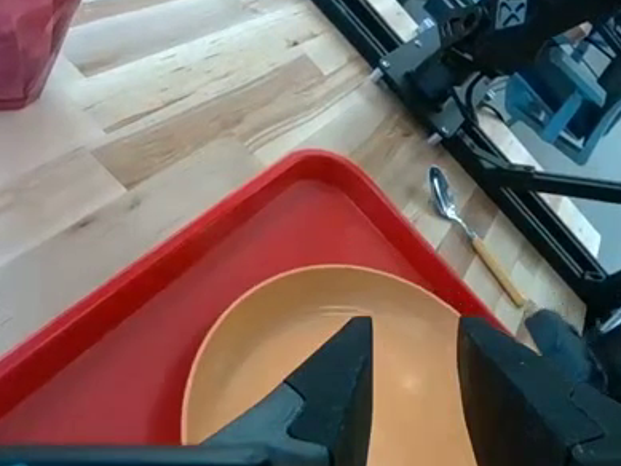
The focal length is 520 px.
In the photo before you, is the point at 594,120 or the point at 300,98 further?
the point at 594,120

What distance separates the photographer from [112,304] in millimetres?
335

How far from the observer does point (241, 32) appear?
21.73 inches

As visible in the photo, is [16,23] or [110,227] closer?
[16,23]

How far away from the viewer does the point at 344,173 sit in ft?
1.656

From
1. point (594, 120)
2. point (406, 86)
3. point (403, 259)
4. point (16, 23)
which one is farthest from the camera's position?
point (594, 120)

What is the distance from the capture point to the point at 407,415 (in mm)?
407

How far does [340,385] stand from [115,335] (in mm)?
297

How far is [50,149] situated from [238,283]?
0.518 ft

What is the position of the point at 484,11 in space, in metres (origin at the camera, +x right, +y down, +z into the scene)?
(0.194, -0.247, 0.565)

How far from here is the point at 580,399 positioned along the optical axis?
0.065 metres

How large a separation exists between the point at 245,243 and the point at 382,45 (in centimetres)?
38.2

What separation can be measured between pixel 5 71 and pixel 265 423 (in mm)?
358

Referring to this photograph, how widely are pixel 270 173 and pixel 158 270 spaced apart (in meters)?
0.134

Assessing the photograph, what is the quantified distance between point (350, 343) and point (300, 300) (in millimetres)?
307

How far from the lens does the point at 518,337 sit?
555 millimetres

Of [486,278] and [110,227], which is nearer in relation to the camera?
[110,227]

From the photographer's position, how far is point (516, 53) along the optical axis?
55.4 centimetres

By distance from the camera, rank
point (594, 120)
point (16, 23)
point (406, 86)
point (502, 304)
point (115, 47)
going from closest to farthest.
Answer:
point (16, 23)
point (115, 47)
point (502, 304)
point (406, 86)
point (594, 120)

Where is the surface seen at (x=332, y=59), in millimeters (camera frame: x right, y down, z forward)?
(28, -204, 618)

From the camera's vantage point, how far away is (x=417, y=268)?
0.516 m

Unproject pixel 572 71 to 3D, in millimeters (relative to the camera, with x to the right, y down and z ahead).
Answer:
(922, -574, 1739)

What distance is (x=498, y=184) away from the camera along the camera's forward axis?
0.654m
